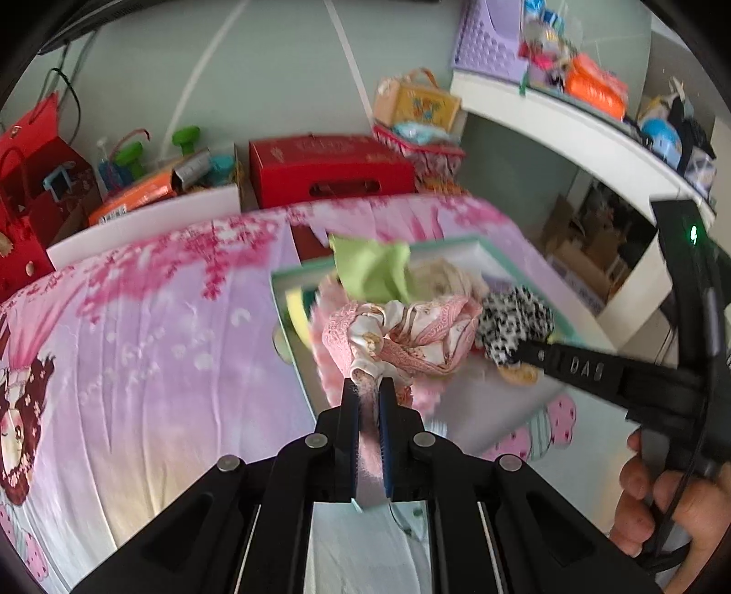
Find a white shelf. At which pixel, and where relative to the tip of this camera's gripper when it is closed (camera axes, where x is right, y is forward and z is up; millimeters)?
[571, 133], offset (423, 232, 404)

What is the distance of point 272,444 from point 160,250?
319mm

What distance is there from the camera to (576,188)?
49.12 inches

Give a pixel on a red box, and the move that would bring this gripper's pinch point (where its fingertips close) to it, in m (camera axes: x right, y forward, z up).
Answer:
(329, 172), offset (-0.066, 0.357, 0.307)

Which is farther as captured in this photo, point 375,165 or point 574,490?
point 375,165

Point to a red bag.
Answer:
(28, 183)

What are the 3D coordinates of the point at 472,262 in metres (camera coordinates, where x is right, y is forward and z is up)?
(0.153, 0.372, 0.073)

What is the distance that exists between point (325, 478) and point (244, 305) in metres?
0.244

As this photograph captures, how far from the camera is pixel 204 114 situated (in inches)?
18.34

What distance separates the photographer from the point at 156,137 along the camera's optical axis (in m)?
0.440

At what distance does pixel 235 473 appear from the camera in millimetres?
62

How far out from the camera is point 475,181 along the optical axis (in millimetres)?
996

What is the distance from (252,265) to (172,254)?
128 mm

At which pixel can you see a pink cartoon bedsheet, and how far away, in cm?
(137, 329), 23.1 cm

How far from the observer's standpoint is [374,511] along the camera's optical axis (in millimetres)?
166

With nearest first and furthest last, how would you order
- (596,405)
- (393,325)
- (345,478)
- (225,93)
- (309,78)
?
(345,478) → (393,325) → (596,405) → (225,93) → (309,78)

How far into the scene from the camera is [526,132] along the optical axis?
0.461 metres

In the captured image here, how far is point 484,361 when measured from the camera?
10.25 inches

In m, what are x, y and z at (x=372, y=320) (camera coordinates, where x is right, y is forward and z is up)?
(0.004, 0.138, -0.003)

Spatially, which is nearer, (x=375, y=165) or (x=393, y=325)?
(x=393, y=325)
